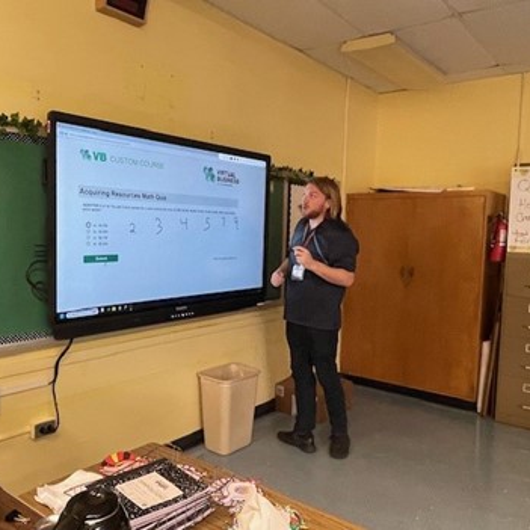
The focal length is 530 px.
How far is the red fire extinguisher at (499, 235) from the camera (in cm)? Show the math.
Opposite edges: (502, 214), (495, 263)
Real size: about 36.5 cm
Apparent size = sqrt((502 - 495)^2 + (263 - 214)^2) = 49 px
Depth = focal length * real size / apparent size = 530 * 36.5 / 49 = 394.8 cm
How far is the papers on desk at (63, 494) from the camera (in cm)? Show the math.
Opposite edges: (52, 513), (100, 473)
Real size: about 17.6 cm
Apparent size = sqrt((100 - 52)^2 + (513 - 473)^2) = 62 px
Depth = focal length * real size / apparent size = 530 * 17.6 / 62 = 150.5 cm
